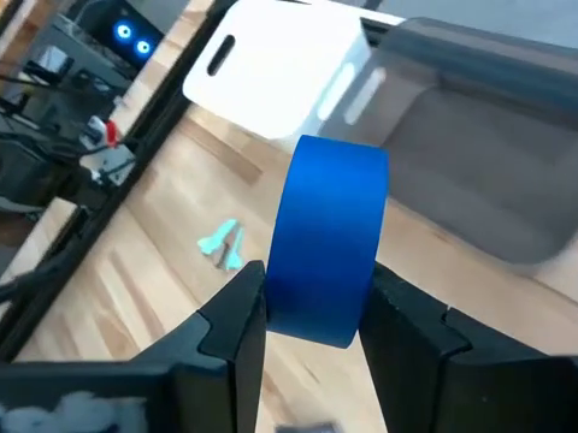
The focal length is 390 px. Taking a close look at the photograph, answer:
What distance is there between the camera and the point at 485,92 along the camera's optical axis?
0.351 m

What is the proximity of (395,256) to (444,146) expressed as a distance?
0.361 feet

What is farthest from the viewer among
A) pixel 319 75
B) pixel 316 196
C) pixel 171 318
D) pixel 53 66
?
pixel 53 66

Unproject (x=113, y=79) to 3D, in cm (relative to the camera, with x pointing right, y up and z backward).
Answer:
(-75.8, 59.1, -167.2)

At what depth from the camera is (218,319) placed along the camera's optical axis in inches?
2.78

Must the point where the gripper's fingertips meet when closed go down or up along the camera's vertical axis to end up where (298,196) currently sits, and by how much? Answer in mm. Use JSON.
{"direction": "up", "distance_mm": 23}

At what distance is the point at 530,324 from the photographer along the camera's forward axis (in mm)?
283

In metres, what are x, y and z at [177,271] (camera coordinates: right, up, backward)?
(-0.138, -0.068, -0.485)

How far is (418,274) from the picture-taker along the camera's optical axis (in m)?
0.333

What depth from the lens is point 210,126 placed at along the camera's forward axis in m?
0.542

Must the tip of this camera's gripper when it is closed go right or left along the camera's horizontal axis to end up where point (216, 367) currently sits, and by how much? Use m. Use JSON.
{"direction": "left", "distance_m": 0.019}

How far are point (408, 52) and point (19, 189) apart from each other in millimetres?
473

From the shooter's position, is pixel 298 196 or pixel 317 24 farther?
pixel 317 24

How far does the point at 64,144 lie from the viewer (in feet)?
1.754

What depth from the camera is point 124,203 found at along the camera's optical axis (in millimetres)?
590

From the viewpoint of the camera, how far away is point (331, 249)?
0.092 metres

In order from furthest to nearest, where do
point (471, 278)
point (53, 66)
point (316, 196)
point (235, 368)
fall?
point (53, 66)
point (471, 278)
point (316, 196)
point (235, 368)

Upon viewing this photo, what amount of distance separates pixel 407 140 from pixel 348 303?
0.314m

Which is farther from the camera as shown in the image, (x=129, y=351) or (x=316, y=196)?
(x=129, y=351)

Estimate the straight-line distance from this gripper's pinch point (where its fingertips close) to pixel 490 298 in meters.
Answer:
0.244

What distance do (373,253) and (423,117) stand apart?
12.63 inches

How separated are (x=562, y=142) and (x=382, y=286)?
30.4 centimetres

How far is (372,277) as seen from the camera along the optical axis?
9.3 centimetres

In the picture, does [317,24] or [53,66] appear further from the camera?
[53,66]

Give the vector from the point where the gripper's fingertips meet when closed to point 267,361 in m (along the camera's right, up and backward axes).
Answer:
(-0.029, -0.122, -0.269)

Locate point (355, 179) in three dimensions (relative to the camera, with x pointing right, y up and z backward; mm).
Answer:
(16, 9, -96)
